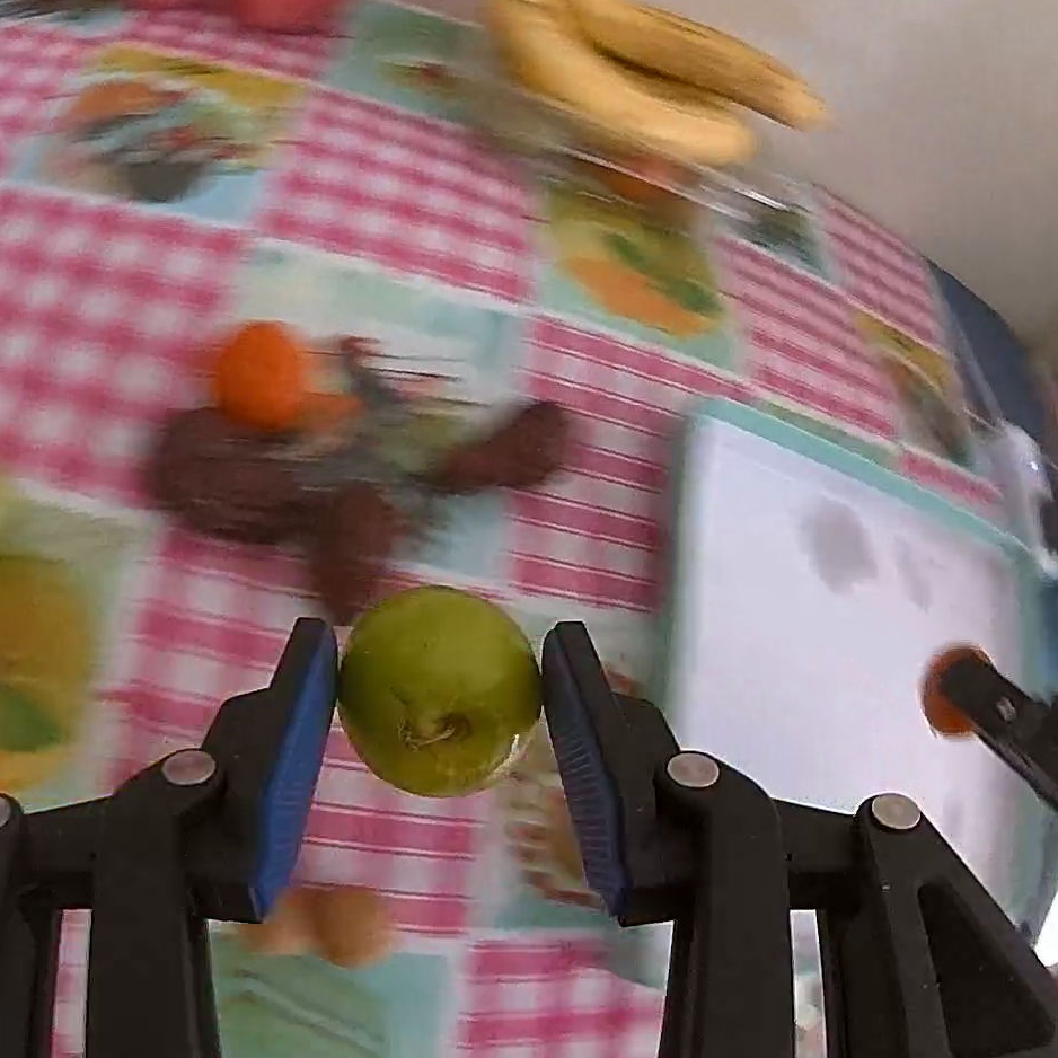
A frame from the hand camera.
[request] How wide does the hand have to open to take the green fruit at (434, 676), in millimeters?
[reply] 33 mm
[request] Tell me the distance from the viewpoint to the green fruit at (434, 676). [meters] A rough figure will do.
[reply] 0.10 m
